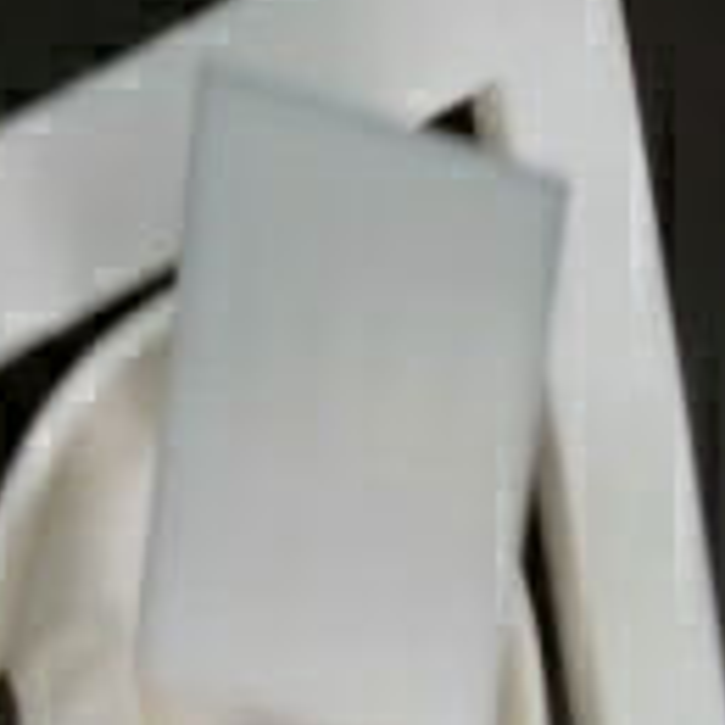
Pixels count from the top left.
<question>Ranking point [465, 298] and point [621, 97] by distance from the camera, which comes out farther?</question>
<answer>point [621, 97]</answer>
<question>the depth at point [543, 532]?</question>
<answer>16.1 centimetres</answer>
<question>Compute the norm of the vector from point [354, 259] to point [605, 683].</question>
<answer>8.7 centimetres</answer>
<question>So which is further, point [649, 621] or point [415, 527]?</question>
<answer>point [649, 621]</answer>
